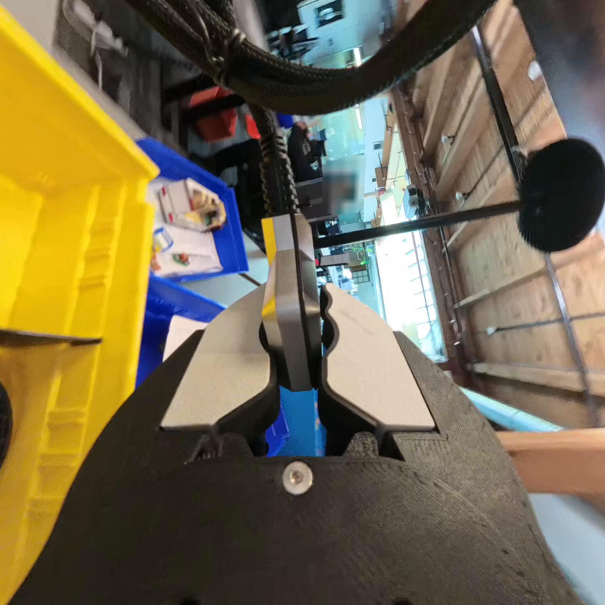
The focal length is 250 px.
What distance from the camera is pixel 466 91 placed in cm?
417.5

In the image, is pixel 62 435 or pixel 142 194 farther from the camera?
pixel 142 194

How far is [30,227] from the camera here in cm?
19.9

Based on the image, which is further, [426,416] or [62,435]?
[62,435]

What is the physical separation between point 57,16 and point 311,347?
6.562 ft

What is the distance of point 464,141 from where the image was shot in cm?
421.3

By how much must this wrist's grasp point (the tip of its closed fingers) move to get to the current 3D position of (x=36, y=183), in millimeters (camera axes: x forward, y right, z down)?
(51, -204, -83)

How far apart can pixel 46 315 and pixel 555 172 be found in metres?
1.420

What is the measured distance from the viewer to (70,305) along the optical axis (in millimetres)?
179

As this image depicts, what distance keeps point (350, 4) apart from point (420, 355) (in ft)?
24.921

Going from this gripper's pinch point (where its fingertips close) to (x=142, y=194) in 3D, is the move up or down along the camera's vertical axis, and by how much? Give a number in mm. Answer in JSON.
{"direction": "up", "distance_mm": 79}

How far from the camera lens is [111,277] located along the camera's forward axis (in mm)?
183

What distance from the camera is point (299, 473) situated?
52 mm

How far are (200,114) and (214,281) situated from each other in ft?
6.492

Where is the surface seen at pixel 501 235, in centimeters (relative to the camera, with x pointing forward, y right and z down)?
(381.3, 298.9, -100.1)

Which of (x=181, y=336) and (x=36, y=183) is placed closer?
(x=36, y=183)

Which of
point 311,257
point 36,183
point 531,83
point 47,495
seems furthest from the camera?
point 531,83

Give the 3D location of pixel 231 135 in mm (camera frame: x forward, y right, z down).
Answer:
(2281, -641, -1499)

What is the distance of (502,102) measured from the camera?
289.9 cm

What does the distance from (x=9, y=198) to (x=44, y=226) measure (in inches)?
1.04

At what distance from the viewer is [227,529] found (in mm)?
43

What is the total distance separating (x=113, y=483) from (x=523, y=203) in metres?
1.387

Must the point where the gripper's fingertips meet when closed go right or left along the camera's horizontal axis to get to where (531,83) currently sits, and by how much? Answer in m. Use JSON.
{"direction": "right", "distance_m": 2.588}

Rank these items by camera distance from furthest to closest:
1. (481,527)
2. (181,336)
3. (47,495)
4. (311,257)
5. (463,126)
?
(463,126) > (181,336) > (47,495) > (311,257) > (481,527)

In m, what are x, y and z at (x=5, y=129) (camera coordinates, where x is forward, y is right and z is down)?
(0.160, -0.187, -0.109)

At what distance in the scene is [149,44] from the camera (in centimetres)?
173.3

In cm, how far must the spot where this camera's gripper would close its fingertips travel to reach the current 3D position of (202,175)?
49.5
